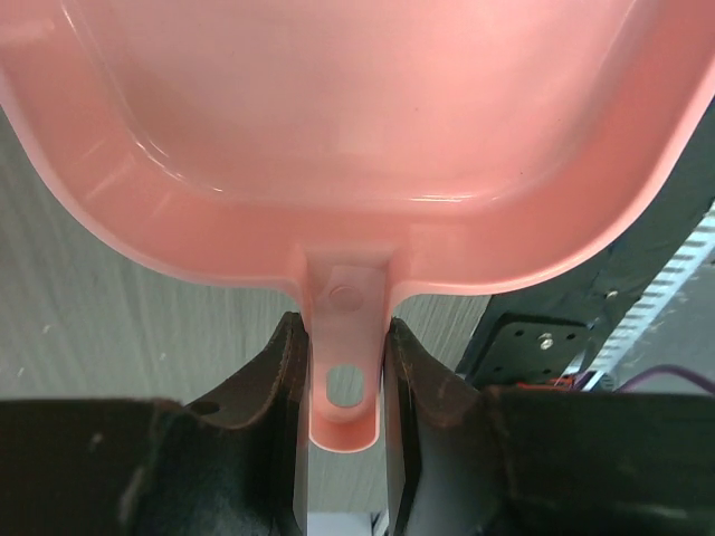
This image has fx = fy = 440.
**Question:** how far away is the spot at pixel 502,366 from the camera in this shot
Give it in m. Reply in plain English.
**Answer:** The estimated depth of the spot at pixel 502,366 from the camera is 0.338 meters.

**Question:** How far is the spot at pixel 631,496 from me, looking through this camera, in m? Reply in plain English.
**Answer:** The range from the camera to the spot at pixel 631,496 is 0.030 meters.

**Question:** depth of the spot at pixel 189,209
Give it in m. Reply in plain English.
**Answer:** Along the camera's viewing axis, the spot at pixel 189,209 is 0.121 meters out.

**Question:** How far is the spot at pixel 79,149 from where the picture was taken, in m? Reply in plain English.
**Answer:** The estimated depth of the spot at pixel 79,149 from the camera is 0.101 meters.

**Question:** The spot at pixel 524,308 vs the spot at pixel 503,20, which is nearer the lens? Reply in plain English.
**Answer:** In this photo, of the spot at pixel 524,308 and the spot at pixel 503,20, the one closer to the camera is the spot at pixel 503,20.

**Question:** Give the depth of the spot at pixel 53,82 relative to the camera. Give it in m. Reply in plain English.
**Answer:** From where the picture was taken, the spot at pixel 53,82 is about 0.093 meters away.

